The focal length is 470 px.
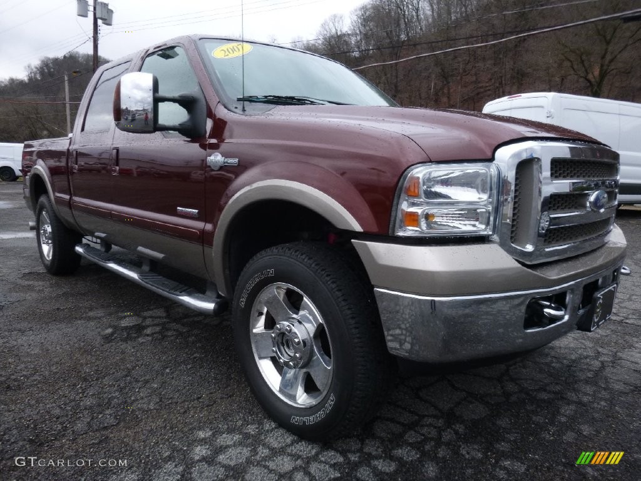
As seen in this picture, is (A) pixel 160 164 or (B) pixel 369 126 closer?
(B) pixel 369 126

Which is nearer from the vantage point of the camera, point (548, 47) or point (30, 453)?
point (30, 453)

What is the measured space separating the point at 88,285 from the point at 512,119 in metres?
3.94

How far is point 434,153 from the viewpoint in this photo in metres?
1.64

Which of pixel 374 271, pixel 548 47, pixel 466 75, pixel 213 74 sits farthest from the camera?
pixel 466 75

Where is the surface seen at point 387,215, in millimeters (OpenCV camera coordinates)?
(236, -87, 1650)

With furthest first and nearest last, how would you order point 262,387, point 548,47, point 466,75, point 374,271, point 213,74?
point 466,75 > point 548,47 > point 213,74 > point 262,387 > point 374,271

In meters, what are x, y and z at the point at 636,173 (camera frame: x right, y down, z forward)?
(6.00, -1.28, 8.87)

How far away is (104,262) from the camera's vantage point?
3605 millimetres

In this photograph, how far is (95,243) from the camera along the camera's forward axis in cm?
422

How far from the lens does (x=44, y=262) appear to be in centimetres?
482

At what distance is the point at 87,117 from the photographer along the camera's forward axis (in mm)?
4066

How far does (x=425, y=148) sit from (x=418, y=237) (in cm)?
32

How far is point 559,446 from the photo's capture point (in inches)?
78.2

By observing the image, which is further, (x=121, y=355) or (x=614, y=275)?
(x=121, y=355)

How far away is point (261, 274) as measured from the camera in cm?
208

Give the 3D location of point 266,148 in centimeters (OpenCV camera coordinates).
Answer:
(-24, -41, 210)

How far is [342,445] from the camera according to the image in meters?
1.98

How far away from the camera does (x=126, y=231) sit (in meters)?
3.27

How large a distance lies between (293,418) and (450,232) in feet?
3.43

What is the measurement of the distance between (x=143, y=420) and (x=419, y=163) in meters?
1.69

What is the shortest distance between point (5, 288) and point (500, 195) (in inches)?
174

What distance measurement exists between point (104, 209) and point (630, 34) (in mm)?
23696
